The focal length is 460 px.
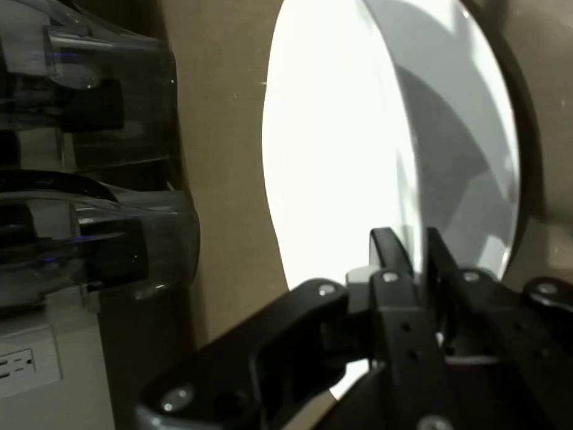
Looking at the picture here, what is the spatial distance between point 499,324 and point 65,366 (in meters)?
0.686

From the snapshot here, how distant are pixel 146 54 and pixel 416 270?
1.623 feet

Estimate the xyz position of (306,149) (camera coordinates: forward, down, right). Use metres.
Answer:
(0.253, -0.036, 0.011)

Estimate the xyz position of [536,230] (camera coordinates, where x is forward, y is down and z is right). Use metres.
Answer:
(0.169, 0.006, 0.096)

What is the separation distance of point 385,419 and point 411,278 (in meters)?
0.056

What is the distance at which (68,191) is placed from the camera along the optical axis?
0.472 meters

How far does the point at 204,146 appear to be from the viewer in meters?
0.497

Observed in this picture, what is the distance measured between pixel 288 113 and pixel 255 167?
14.0 cm

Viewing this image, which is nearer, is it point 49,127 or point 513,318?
point 513,318

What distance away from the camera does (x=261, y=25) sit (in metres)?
0.345

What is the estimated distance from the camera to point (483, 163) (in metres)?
0.172

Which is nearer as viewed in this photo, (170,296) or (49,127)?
(49,127)

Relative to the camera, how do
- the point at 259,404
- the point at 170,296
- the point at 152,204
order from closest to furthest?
1. the point at 259,404
2. the point at 152,204
3. the point at 170,296

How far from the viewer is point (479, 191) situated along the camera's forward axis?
0.571 ft

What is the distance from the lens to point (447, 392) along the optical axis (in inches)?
2.92

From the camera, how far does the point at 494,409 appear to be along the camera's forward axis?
0.264 feet

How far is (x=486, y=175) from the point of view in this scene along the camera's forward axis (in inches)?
6.75

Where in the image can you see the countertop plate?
(472, 85)
